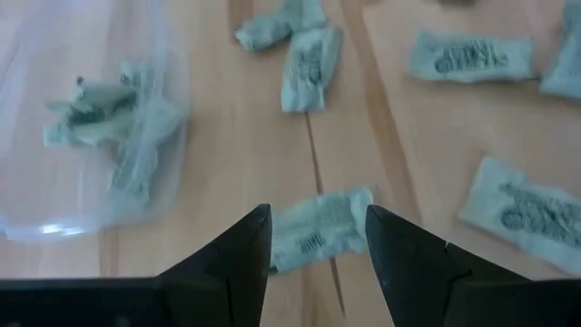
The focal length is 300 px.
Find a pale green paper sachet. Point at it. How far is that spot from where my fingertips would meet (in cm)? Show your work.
Where the fingertips would meet: at (320, 217), depth ≈ 11.0 cm
Pale green paper sachet: at (527, 213), depth ≈ 12.4 cm
Ahead = object depth - fingertip depth = 12.4 - 11.0 = 1.4 cm
Right of the fingertips ≈ 9.0 cm
Down from the fingertips ≈ 0.1 cm
Straight-line distance = √(ahead² + right² + down²) = √(1.4² + 9.0² + 0.1²) = 9.1 cm
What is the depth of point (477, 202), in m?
0.129
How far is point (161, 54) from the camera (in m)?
0.208
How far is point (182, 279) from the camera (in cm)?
5.6
